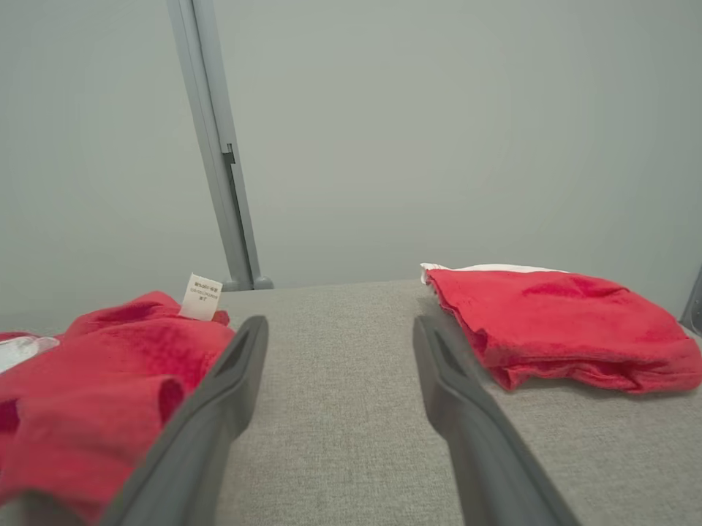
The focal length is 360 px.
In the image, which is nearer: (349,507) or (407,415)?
(349,507)

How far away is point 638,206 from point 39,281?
4.025ft

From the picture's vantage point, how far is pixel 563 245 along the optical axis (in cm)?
76.0

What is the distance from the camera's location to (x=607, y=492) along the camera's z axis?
6.81 inches

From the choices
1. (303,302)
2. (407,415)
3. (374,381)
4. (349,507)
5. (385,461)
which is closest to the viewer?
(349,507)

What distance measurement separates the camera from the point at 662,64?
0.642 meters

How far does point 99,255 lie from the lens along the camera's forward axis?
700 mm

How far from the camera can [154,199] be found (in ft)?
2.211

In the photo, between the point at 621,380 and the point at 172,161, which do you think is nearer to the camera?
the point at 621,380

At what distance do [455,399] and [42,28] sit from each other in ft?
2.684

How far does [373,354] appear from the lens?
0.909 feet

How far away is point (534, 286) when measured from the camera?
0.303 meters

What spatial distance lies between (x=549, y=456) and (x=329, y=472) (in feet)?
0.397

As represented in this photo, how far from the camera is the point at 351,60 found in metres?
0.616

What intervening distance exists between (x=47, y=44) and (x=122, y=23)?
0.132 metres

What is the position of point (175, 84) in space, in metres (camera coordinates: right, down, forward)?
(-0.297, -0.302, 0.611)

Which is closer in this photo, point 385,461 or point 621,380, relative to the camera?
point 385,461

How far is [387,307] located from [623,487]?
0.716 feet

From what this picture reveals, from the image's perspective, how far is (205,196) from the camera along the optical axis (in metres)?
0.682

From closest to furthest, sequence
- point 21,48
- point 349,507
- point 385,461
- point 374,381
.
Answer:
point 349,507, point 385,461, point 374,381, point 21,48

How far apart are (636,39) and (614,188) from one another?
0.819ft

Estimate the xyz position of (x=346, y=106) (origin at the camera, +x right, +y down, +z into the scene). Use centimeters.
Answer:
(-0.9, -26.9, 64.0)

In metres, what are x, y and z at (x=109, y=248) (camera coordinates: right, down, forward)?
(-0.485, -0.030, 0.698)
